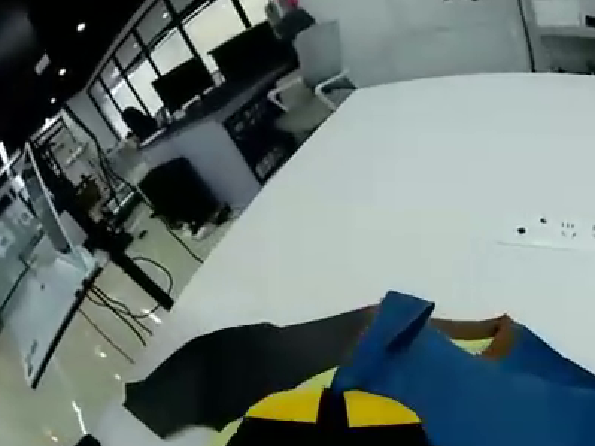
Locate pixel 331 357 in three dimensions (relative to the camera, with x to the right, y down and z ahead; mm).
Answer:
(33, 134, 293)

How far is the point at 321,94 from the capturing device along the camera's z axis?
1.64m

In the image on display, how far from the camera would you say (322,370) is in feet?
0.94

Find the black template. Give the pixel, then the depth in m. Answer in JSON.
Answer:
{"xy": [228, 372], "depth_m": 0.328}

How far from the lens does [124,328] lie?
197.5cm

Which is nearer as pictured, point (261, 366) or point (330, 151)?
point (261, 366)

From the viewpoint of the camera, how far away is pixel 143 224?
10.782ft

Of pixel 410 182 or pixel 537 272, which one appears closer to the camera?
pixel 537 272

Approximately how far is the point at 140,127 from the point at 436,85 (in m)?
2.96

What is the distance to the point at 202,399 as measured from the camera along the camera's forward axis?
312 mm

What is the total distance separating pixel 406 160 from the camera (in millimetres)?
503

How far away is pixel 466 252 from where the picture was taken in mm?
313

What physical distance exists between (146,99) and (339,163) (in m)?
5.27

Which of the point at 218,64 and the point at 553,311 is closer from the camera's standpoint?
the point at 553,311

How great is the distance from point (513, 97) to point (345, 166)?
1.344 ft

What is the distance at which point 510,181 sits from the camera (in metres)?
0.36

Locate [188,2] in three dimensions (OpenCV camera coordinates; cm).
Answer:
(-145.6, -284.0, 313.7)

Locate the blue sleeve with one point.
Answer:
[503,416]

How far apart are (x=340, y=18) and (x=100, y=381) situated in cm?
311.3
